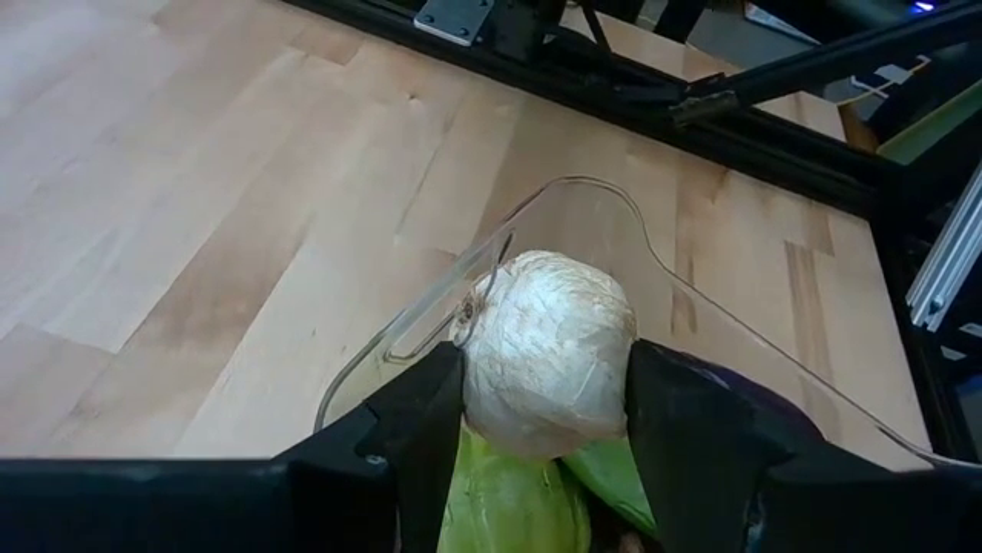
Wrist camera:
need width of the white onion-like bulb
3.2 cm
